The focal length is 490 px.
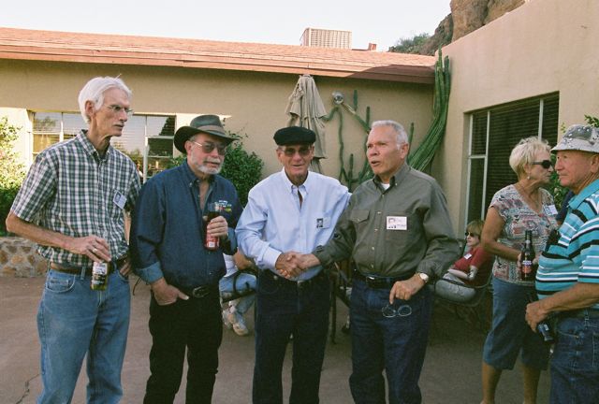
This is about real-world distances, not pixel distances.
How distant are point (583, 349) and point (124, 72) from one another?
8.80 m

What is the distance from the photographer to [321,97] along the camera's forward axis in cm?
973

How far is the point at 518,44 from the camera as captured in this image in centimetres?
720

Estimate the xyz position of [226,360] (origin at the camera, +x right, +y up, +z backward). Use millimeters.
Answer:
(-733, -1582, -4883)

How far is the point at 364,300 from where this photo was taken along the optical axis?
315cm

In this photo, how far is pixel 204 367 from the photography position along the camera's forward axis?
131 inches

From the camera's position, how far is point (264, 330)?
3.34 m

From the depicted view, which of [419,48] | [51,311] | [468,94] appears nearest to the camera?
[51,311]

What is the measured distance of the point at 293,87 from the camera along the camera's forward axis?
381 inches

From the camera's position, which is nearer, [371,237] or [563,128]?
[371,237]

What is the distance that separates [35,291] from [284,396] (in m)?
4.96

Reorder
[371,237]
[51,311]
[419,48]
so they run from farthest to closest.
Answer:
1. [419,48]
2. [371,237]
3. [51,311]

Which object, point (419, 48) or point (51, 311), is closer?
point (51, 311)

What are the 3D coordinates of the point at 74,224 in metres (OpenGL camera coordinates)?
(-1.24, -0.13, -2.70)

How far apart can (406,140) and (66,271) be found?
7.14ft

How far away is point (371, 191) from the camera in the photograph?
3289 millimetres

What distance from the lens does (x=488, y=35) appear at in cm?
802

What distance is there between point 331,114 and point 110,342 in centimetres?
754

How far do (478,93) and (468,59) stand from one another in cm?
76

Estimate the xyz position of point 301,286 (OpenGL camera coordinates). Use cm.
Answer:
(2, -57, -332)

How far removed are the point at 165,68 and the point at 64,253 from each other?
7.28 metres

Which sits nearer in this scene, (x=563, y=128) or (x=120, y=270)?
(x=120, y=270)

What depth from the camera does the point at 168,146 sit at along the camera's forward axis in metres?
9.62
